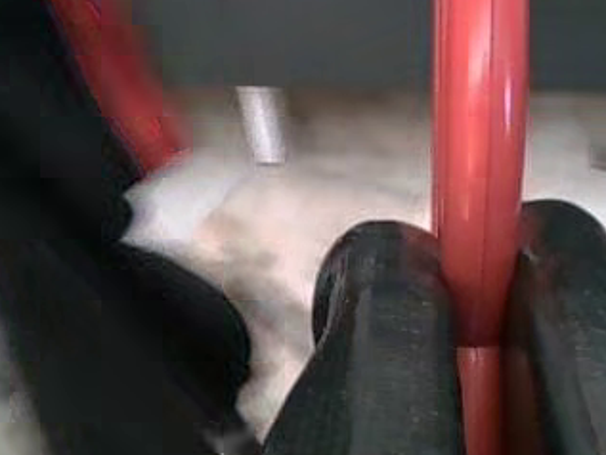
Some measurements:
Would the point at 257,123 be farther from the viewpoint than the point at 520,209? Yes.
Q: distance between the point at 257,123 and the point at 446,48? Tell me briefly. Looks like 1156 mm.
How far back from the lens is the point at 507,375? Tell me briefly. I'd say 81 mm.
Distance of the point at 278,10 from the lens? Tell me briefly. Its depth is about 964 mm.
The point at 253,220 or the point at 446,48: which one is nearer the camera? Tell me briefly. Closer: the point at 446,48
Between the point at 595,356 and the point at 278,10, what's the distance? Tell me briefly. Looks like 945 mm.
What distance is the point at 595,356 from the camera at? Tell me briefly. 64 mm.
